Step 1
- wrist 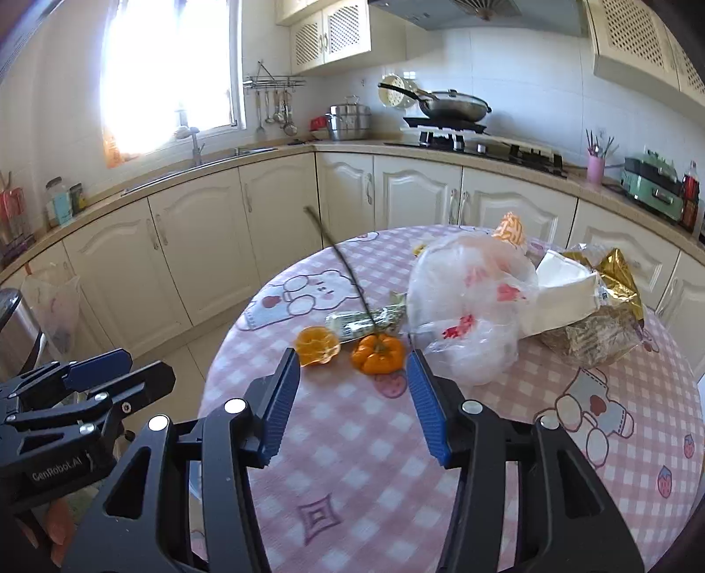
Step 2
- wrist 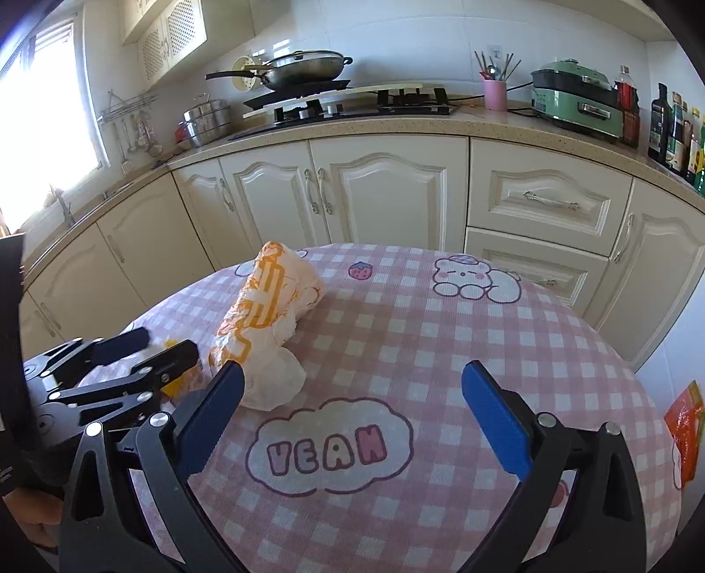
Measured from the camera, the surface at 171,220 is 104.9 cm away.
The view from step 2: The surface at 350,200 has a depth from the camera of 71.1 cm.
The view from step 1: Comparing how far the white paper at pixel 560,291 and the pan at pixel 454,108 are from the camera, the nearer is the white paper.
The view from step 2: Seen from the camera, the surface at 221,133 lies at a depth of 119.8 cm.
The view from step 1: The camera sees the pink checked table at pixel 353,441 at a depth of 15.2 cm.
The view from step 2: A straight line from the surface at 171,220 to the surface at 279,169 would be 70.2 cm long.
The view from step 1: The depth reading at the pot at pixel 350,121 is 143.9 cm.
